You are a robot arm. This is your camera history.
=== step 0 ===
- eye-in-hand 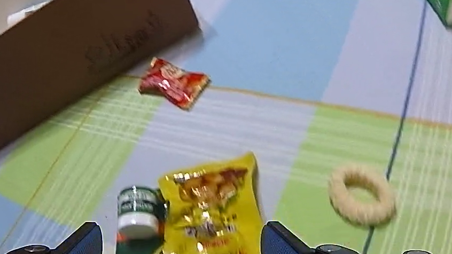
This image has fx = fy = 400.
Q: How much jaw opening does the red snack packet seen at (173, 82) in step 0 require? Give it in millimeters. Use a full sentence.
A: Measured across, the red snack packet seen at (173, 82) in step 0 comes to 34mm.
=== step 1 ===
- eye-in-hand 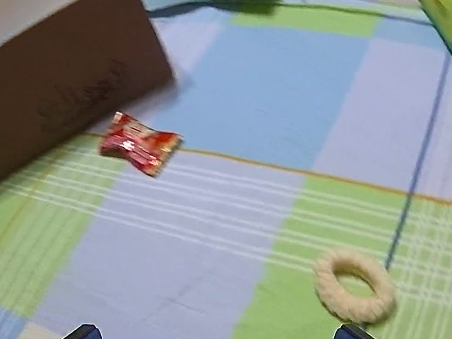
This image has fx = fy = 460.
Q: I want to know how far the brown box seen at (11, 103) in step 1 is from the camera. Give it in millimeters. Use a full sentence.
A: The depth at the brown box seen at (11, 103) in step 1 is 350mm.
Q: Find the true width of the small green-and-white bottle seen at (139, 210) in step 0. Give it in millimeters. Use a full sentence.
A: The small green-and-white bottle seen at (139, 210) in step 0 measures 37mm across.
